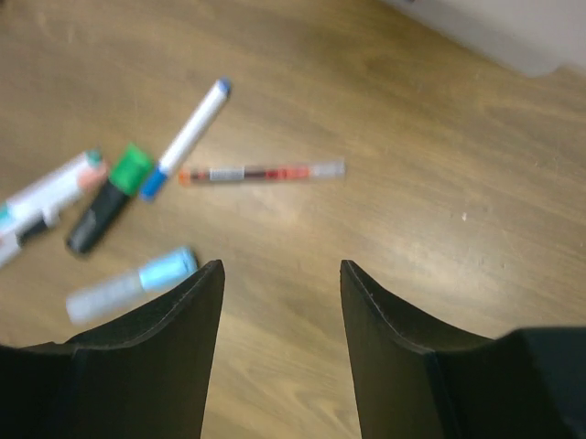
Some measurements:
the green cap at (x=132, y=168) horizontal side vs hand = Left
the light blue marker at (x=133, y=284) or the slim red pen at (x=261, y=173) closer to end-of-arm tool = The slim red pen
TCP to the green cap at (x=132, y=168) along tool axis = 0.151 m
